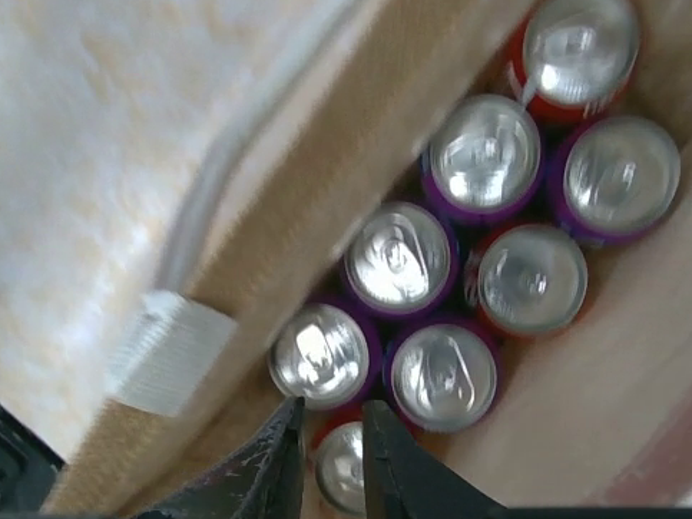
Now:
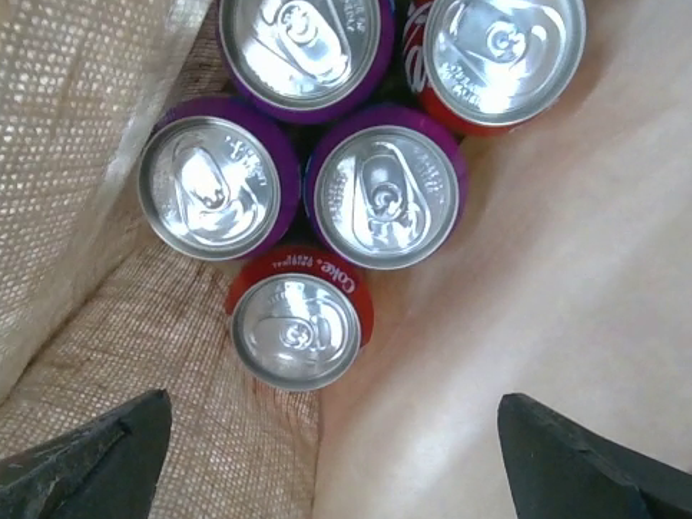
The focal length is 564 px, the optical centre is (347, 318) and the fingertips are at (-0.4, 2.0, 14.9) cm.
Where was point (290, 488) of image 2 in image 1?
out of view
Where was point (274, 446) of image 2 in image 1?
out of view
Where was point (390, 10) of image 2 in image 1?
[456, 254]
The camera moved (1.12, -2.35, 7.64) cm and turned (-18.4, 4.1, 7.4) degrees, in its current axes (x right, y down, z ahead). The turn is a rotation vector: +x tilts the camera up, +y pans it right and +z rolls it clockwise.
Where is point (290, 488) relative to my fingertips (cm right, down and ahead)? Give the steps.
Match in image 1: out of view, so can't triangulate
Estimated depth: about 22.6 cm
Right of the camera = (x - centre x) * depth / focal length = (290 - 347) * 22.6 / 564 = -2.3 cm
Down from the camera = (y - centre y) * depth / focal length = (488 - 318) * 22.6 / 564 = 6.8 cm
From the fingertips = (right, down, depth) - fingertips = (-2.3, 6.8, 22.6) - (-0.4, 2.0, 14.9) = (-1.9, 4.8, 7.7) cm
Between the fingers? no
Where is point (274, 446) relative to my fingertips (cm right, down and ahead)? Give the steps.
Match in image 1: out of view, so can't triangulate
Estimated depth: about 23.4 cm
Right of the camera = (x - centre x) * depth / focal length = (274 - 347) * 23.4 / 564 = -3.0 cm
Down from the camera = (y - centre y) * depth / focal length = (446 - 318) * 23.4 / 564 = 5.3 cm
From the fingertips = (right, down, depth) - fingertips = (-3.0, 5.3, 23.4) - (-0.4, 2.0, 14.9) = (-2.6, 3.3, 8.5) cm
Between the fingers? no
